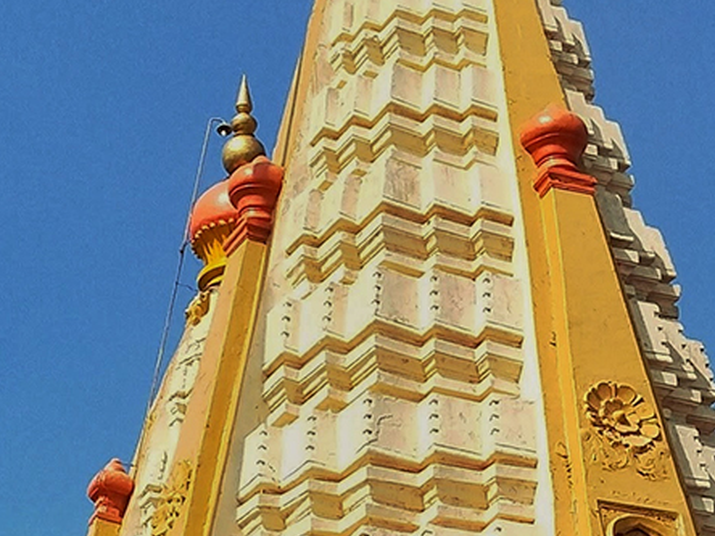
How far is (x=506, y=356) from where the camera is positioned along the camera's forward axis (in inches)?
815

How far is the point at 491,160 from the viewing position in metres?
22.1

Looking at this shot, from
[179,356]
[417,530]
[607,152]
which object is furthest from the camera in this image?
[179,356]

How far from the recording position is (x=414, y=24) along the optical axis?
2331 cm

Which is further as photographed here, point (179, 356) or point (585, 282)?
point (179, 356)

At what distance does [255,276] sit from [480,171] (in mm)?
2748

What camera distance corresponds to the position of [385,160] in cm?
2204

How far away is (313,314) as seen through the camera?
21.5 meters

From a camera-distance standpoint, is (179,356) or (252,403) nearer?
(252,403)

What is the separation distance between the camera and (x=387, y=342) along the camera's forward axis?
67.7 ft

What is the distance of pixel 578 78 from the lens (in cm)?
2389

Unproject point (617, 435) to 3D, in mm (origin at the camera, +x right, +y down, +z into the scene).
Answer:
(2046, 1317, 19960)

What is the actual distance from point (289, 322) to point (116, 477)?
909 centimetres

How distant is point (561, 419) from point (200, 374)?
4.68 meters

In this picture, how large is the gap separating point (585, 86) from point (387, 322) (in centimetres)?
432

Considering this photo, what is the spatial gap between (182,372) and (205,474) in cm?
735

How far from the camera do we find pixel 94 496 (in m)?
30.6

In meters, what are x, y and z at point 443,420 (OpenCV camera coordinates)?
(0.68, 1.21, 20.15)

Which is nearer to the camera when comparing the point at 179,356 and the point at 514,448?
the point at 514,448

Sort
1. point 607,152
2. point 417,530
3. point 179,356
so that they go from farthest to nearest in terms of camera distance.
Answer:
point 179,356
point 607,152
point 417,530

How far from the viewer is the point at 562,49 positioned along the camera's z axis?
23917mm

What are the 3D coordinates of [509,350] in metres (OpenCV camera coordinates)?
(1.24, 0.67, 20.74)

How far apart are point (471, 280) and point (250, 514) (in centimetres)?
272
